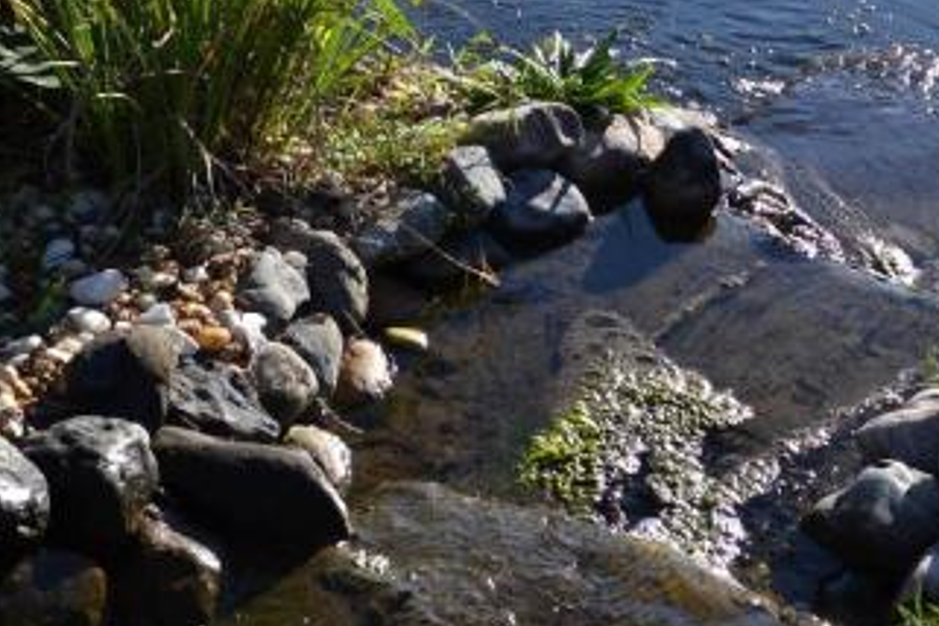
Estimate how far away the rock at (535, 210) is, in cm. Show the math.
Edge pixels: (492, 215), (594, 214)
Actual span ~ 23.2 cm
Apparent span = sqrt((594 - 492)**2 + (215 - 214)**2) = 102 px
Focal length ~ 2230 px
Distance from the camera = focal length * actual span / apparent span = 2230 * 23.2 / 102 = 507.2 cm
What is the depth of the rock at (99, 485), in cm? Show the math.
Edge pixels: (90, 415), (91, 555)
Actual span ~ 23.7 cm
Apparent span = sqrt((91 - 90)**2 + (555 - 415)**2) = 140 px
Distance from the camera = focal length * actual span / apparent span = 2230 * 23.7 / 140 = 377.5 cm
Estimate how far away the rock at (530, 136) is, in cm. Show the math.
Edge pixels: (462, 139), (583, 131)
Actual span ~ 28.1 cm
Apparent span = sqrt((583 - 462)**2 + (139 - 131)**2) = 121 px
Distance from the camera = focal length * actual span / apparent span = 2230 * 28.1 / 121 = 517.9 cm
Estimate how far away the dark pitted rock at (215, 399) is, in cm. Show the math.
Edge pixels: (164, 399), (281, 428)
Actual span ~ 22.2 cm
Apparent span = sqrt((281 - 164)**2 + (428 - 399)**2) = 121 px
Distance from the camera = focal length * actual span / apparent span = 2230 * 22.2 / 121 = 409.1 cm
